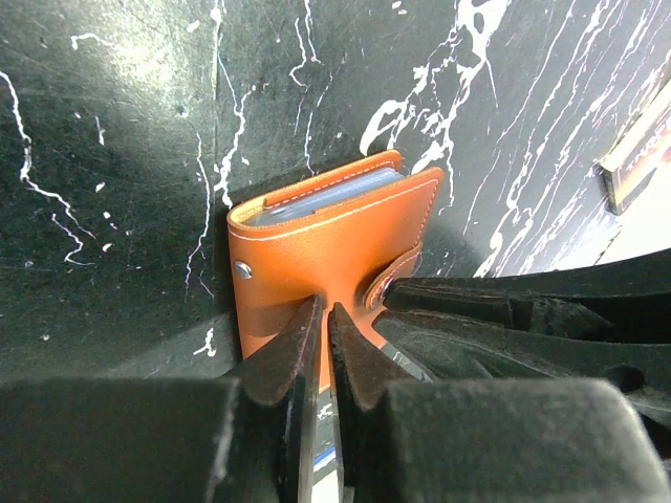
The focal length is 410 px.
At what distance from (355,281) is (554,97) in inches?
5.96

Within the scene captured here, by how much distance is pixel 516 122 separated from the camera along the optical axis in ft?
0.655

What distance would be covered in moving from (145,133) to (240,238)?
3.6 centimetres

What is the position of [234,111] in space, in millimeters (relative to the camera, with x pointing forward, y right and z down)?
(101, -23, -35)

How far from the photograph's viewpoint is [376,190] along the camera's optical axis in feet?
0.432

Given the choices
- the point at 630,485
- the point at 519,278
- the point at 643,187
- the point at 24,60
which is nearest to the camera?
the point at 630,485

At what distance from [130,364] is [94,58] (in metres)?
0.091

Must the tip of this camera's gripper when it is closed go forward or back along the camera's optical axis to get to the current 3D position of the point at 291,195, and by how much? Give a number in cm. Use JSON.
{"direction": "back", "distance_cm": 2.3}

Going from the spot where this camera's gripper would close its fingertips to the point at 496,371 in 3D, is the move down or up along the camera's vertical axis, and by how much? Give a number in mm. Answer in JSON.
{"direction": "down", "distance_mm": 20}

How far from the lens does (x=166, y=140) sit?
0.094 metres

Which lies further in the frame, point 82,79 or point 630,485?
point 82,79

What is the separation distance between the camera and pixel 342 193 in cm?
13.1

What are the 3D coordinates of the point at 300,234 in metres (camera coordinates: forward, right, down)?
(0.118, -0.008, -0.006)

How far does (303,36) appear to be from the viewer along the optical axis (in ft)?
0.329

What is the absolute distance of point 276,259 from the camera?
120 mm

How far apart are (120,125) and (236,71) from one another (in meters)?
0.029

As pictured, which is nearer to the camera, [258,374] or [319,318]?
[258,374]

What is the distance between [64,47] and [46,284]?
0.053m

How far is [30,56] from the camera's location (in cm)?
7.0

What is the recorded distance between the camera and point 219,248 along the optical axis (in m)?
0.124

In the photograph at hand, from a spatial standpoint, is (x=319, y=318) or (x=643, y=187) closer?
(x=319, y=318)

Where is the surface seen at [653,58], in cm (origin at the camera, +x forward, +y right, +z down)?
(27.2, 21.8, -13.1)

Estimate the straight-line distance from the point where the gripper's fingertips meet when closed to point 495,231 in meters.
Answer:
0.172

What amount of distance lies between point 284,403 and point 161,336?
0.277 feet

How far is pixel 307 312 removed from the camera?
12.4 cm

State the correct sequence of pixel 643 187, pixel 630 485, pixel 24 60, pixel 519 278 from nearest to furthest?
1. pixel 630 485
2. pixel 24 60
3. pixel 519 278
4. pixel 643 187

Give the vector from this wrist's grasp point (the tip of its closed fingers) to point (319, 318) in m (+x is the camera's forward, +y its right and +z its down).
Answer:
(-0.018, -0.001, 0.001)
